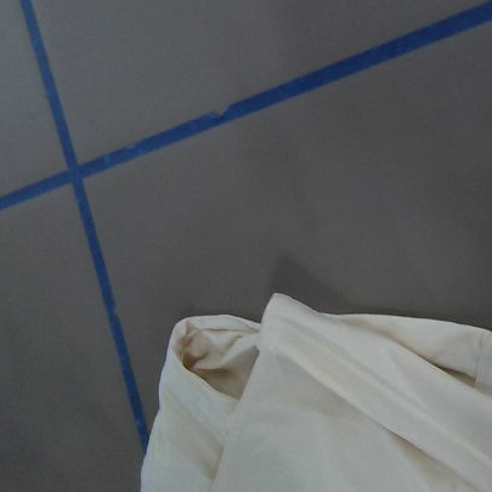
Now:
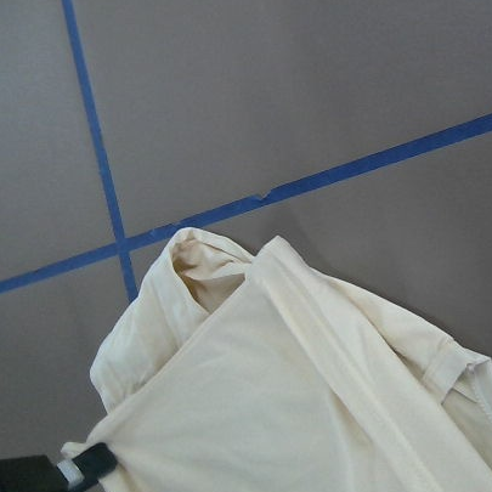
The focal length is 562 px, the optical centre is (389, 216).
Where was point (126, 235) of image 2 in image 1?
[79, 162]
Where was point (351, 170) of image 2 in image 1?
[311, 82]
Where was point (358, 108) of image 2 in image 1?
[317, 13]
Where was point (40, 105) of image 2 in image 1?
out of view
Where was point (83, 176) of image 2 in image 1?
[29, 100]
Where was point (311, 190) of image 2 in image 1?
[270, 105]
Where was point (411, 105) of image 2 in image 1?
[373, 7]
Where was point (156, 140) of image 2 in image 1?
[103, 57]
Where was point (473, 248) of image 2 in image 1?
[440, 161]
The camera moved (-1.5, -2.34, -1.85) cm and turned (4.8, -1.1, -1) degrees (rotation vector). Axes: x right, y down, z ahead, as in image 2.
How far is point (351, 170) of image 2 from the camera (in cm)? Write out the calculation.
In image 1: (311, 82)
Lens distortion: small
Without the rotation = (311, 82) rotated by (-4.8, 1.1, 1) degrees = (325, 130)
Disparity in y = 130 - 170 = -40 px
Pixels from centre = 130 - 216 = -86 px
Depth = (focal length * move down - pixels from centre * move ahead) / disparity = (562 * (-2.34) - (-86) * (-1.85)) / (-40) = (-1315.08 - 159.1) / (-40) = -1474.18 / (-40) = 36.9 cm
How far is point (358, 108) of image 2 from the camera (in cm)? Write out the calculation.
In image 1: (317, 13)
Lens distortion: small
Without the rotation = (317, 13) rotated by (-4.8, 1.1, 1) degrees = (333, 64)
Disparity in y = 64 - 108 = -44 px
Pixels from centre = 64 - 216 = -152 px
Depth = (focal length * move down - pixels from centre * move ahead) / disparity = (562 * (-2.34) - (-152) * (-1.85)) / (-44) = (-1315.08 - 281.2) / (-44) = -1596.28 / (-44) = 36.3 cm
